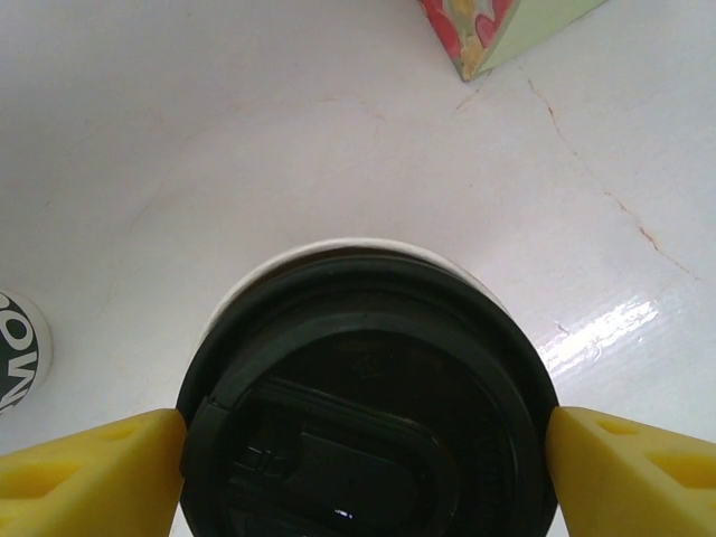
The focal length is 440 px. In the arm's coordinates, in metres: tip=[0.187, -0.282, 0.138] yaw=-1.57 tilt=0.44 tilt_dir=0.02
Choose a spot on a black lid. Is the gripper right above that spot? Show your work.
Black lid: at (364, 396)
Spot straight below the gripper: (365, 431)
Gap right in the image ≈ 0.000 m
Gap up in the image ≈ 0.009 m
Image right, in the arm's axes = (cos(yaw), sin(yaw)) = (cos(-1.57), sin(-1.57)) = (0.001, -1.000)
Image up, in the arm's axes = (-sin(yaw), cos(yaw)) = (1.000, 0.001)
Move = gap right × image right + gap up × image up = 0.000 × (0.001, -1.000) + 0.009 × (1.000, 0.001) = (0.009, 0.000) m
New position = tip + move = (0.187, -0.282) + (0.009, 0.000) = (0.196, -0.282) m
Length of the move = √(0.009² + 0.000²) = 0.009 m
Lined up (within 0.02 m)? 0.009 < 0.02, so yes
